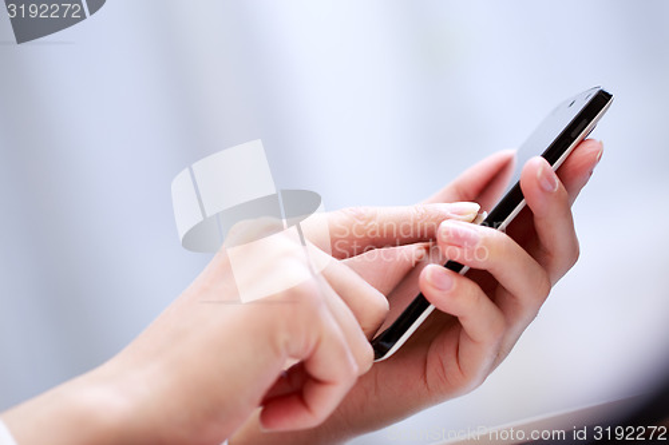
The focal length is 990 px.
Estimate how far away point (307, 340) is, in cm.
30.5
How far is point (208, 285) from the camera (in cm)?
32.1
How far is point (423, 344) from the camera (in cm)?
41.0
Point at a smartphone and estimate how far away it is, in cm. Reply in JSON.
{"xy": [503, 210], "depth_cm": 36.6}
